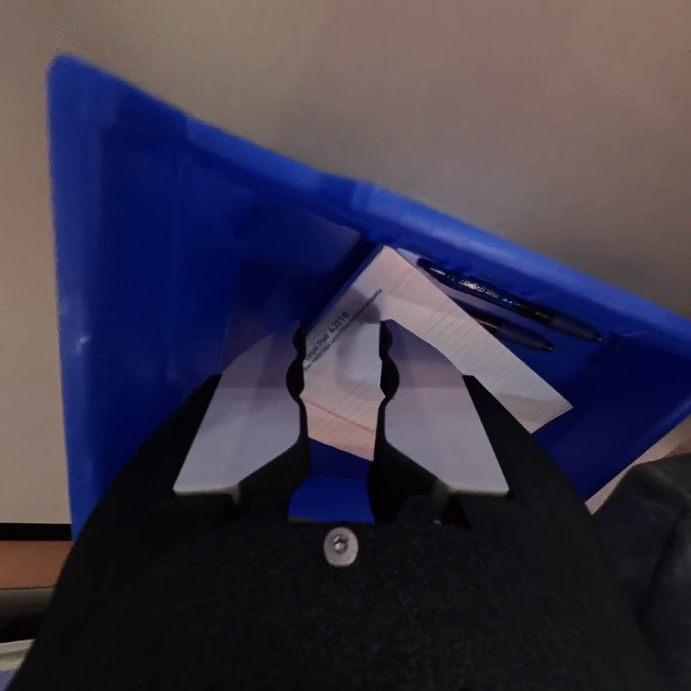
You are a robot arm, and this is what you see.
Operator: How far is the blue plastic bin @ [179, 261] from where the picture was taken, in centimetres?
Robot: 7.8 cm
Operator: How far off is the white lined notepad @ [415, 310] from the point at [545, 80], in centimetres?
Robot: 10.9 cm
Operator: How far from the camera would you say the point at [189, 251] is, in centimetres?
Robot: 8.4 cm
